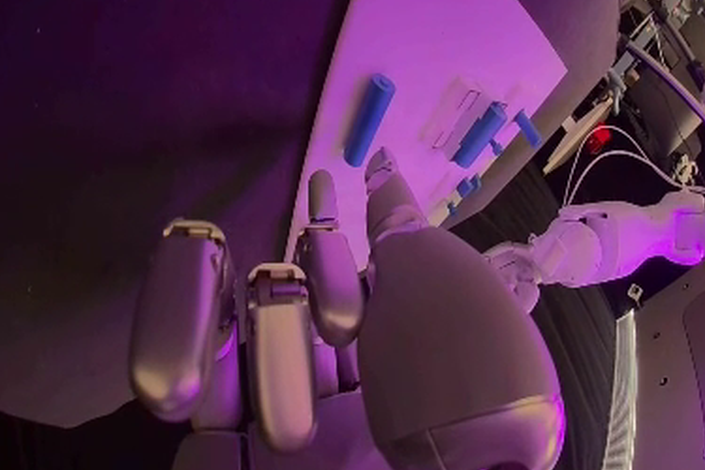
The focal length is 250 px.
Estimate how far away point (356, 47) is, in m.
0.109
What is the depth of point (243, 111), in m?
0.104
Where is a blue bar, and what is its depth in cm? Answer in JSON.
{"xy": [369, 119], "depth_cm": 13.6}
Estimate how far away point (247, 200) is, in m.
0.149
